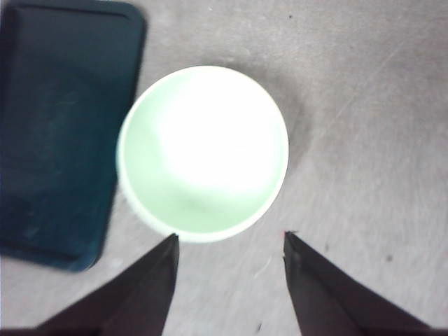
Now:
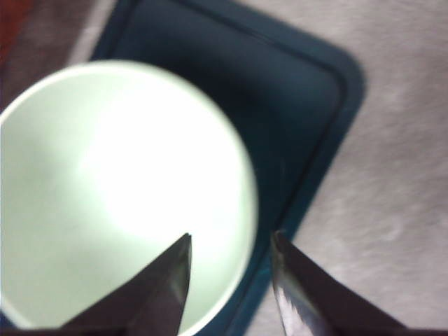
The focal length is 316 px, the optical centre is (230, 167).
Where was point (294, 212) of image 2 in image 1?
[123, 102]
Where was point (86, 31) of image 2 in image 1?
out of view
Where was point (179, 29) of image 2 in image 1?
[35, 25]
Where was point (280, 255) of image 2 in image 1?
on the gripper
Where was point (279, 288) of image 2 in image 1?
on the gripper
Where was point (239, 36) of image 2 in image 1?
[67, 17]
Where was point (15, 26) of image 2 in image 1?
out of view
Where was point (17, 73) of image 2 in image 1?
out of view
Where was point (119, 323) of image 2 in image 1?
on the gripper
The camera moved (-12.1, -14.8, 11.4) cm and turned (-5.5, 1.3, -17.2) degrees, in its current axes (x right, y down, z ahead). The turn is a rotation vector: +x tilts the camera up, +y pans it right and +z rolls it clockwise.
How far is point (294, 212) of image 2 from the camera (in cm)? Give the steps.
Same point in image 1: (123, 102)
Lens distortion: small
Without the rotation = (123, 102) rotated by (5.5, -1.3, 17.2) degrees = (141, 38)
Shift in y = 38 − 212 = -174 px
Pixels from centre = 38 − 167 = -129 px
Depth = (focal length × move down − pixels from centre × move ahead) ÷ shift = (316 × (-14.8) − (-129) × 11.4) ÷ (-174) = (-4676.8 − (-1470.6)) ÷ (-174) = -3206.2 ÷ (-174) = 18.4 cm
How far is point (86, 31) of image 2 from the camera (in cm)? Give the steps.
Same point in image 1: out of view, so can't triangulate
Depth ≈ 19.9 cm
